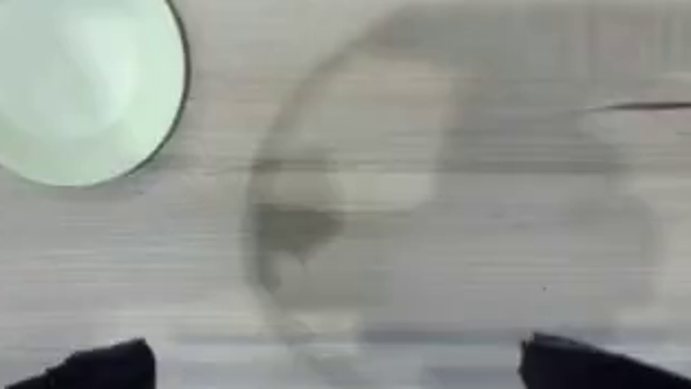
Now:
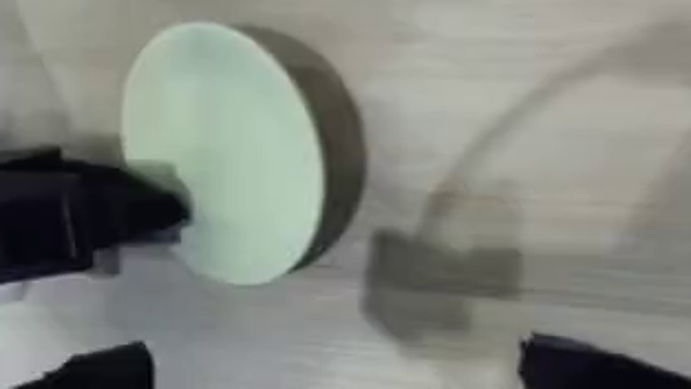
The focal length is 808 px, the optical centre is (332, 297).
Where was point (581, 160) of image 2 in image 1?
[398, 42]
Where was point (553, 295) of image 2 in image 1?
[384, 165]
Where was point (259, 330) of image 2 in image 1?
[114, 226]
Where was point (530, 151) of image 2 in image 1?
[355, 36]
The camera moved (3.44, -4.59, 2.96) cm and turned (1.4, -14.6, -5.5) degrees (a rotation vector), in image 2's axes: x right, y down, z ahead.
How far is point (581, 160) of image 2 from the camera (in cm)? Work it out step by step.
Same point in image 1: (398, 42)
Lens distortion: small
Without the rotation = (398, 42) rotated by (-1.4, 14.6, 5.5) degrees = (638, 67)
Disparity in y = 67 - 160 = -93 px
Pixels from centre = 67 - 297 = -230 px
Depth = (focal length * move down - pixels from centre * move ahead) / disparity = (808 * (-4.59) - (-230) * 2.96) / (-93) = (-3708.72 - (-680.8)) / (-93) = -3027.92 / (-93) = 32.6 cm
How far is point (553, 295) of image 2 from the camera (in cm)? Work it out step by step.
Same point in image 1: (384, 165)
Lens distortion: small
Without the rotation = (384, 165) rotated by (-1.4, 14.6, 5.5) degrees = (610, 195)
Disparity in y = 195 - 295 = -100 px
Pixels from centre = 195 - 297 = -102 px
Depth = (focal length * move down - pixels from centre * move ahead) / disparity = (808 * (-4.59) - (-102) * 2.96) / (-100) = (-3708.72 - (-301.92)) / (-100) = -3406.8 / (-100) = 34.1 cm
